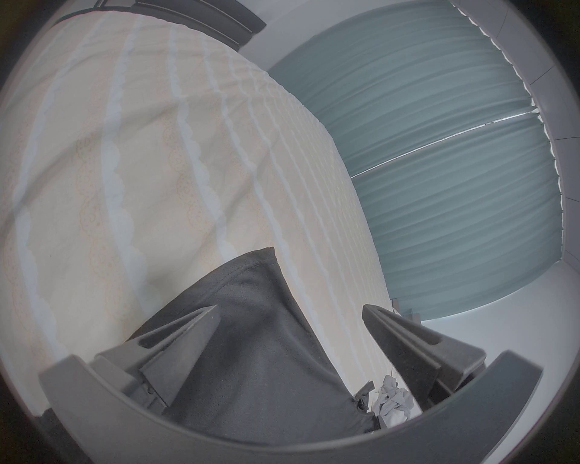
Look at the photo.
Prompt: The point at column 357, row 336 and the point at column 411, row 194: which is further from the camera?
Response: The point at column 411, row 194.

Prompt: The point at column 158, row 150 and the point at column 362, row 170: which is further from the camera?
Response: The point at column 362, row 170.

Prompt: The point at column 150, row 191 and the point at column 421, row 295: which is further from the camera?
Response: The point at column 421, row 295.

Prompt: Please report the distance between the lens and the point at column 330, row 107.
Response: ~1.222 metres.

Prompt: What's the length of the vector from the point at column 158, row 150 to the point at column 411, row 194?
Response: ~1.528 metres.

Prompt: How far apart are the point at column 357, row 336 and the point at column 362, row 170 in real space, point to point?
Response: ~1.312 metres.

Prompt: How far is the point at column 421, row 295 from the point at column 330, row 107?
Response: ~2.026 metres.

